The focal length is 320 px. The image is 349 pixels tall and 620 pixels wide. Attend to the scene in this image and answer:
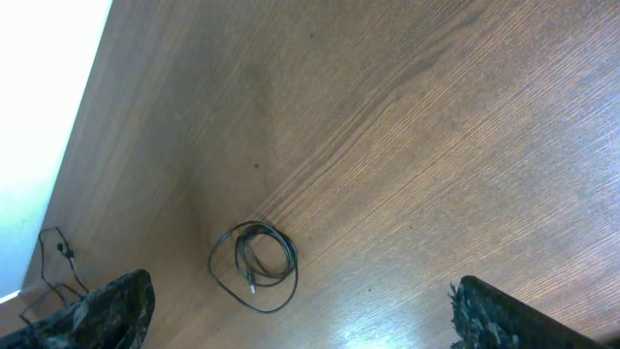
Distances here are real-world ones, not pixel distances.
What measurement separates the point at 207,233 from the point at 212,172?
0.105m

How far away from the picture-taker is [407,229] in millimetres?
355

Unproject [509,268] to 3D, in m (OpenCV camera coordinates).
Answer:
(0.205, 0.096, 0.318)

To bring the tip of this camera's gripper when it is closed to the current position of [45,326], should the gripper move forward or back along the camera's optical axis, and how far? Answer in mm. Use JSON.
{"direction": "back", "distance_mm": 34}

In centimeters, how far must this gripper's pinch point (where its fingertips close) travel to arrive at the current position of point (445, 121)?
27.0

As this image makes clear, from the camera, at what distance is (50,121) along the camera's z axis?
0.564 meters

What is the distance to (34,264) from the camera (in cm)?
83.2

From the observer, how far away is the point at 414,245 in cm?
35.6

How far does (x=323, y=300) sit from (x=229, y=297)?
0.174 m

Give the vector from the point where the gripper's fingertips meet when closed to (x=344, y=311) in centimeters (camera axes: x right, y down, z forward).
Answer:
(5.0, 15.0, 32.6)

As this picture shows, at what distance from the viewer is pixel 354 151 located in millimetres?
361

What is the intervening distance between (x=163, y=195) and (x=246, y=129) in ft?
0.712

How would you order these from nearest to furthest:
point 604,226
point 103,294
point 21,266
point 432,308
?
point 103,294 < point 604,226 < point 432,308 < point 21,266

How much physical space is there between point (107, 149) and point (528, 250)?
0.650 metres

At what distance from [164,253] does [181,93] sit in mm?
292

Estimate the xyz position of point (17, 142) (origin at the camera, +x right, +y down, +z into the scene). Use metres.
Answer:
(-0.511, -0.056, 0.550)

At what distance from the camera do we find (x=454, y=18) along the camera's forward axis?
28.6 cm

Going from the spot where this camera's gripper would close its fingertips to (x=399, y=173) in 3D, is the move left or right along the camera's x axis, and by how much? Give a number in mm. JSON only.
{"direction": "right", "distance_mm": 101}

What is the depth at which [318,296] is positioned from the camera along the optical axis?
17.08 inches

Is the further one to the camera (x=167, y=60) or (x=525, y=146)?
(x=167, y=60)

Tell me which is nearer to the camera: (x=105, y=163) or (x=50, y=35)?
(x=50, y=35)

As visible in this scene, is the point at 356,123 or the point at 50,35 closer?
the point at 356,123

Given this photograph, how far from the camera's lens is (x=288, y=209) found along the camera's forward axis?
0.421 m

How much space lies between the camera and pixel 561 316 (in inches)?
12.10

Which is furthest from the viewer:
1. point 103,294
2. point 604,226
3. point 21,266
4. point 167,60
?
point 21,266

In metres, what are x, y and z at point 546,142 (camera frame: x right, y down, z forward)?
(0.214, -0.029, 0.278)

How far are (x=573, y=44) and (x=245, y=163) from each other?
36.3cm
